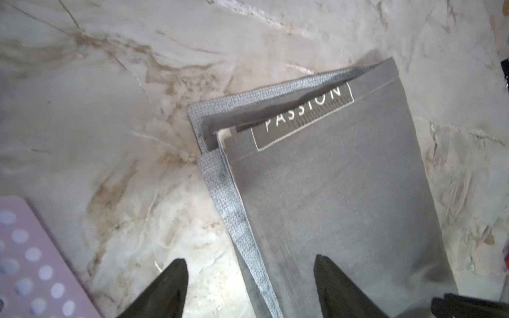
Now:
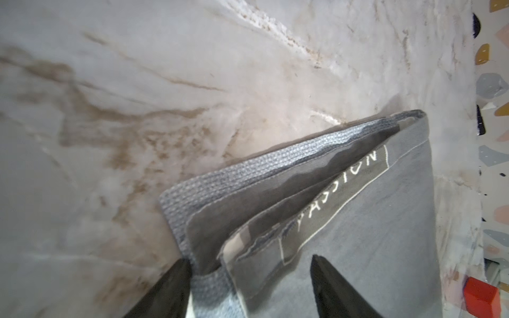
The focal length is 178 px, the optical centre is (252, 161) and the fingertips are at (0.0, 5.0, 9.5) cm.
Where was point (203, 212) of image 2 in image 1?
[210, 119]
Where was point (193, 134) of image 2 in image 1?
[206, 78]
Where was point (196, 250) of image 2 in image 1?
[206, 140]
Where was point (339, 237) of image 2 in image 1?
[305, 146]
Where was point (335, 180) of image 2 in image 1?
[301, 106]
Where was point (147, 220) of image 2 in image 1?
[182, 124]
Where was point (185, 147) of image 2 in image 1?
[202, 85]
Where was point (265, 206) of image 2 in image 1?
[249, 120]
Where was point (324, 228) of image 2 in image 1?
[290, 136]
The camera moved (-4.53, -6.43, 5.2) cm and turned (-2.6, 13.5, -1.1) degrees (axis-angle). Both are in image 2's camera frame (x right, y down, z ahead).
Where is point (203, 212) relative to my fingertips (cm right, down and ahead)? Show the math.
Same point in image 1: (210, 119)
Lens distortion: small
With the camera's turn undone = (210, 119) rotated by (2.6, -13.5, 1.1) degrees = (162, 105)
Shift in y = 105 - 212 = -107 px
Pixels from centre = 105 - 161 = -56 px
Depth = (focal length * move down - pixels from centre * move ahead) / shift = (178 * (-6.43) - (-56) * 5.2) / (-107) = (-1144.54 - (-291.2)) / (-107) = -853.34 / (-107) = 8.0 cm
Right of the camera ≈ -2.2 cm
Down from the camera ≈ 2.1 cm
Offset = (right, down, depth) - fingertips = (-2.2, 2.1, 8.0) - (0.0, 5.0, 9.5) = (-2.2, -2.9, -1.5) cm
Between the fingers? no
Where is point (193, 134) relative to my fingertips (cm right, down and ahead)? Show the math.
Same point in image 1: (206, 78)
Lens distortion: small, but non-square pixels can throw off triangulation
Depth by eye ≈ 8.9 cm
Right of the camera = (x - centre x) * depth / focal length = (193 - 252) * 8.9 / 178 = -3.0 cm
Down from the camera = (y - centre y) * depth / focal length = (134 - 161) * 8.9 / 178 = -1.4 cm
Offset = (right, down, depth) - fingertips = (-3.0, -1.4, 8.9) - (0.0, 5.0, 9.5) = (-3.0, -6.4, -0.6) cm
Between the fingers? no
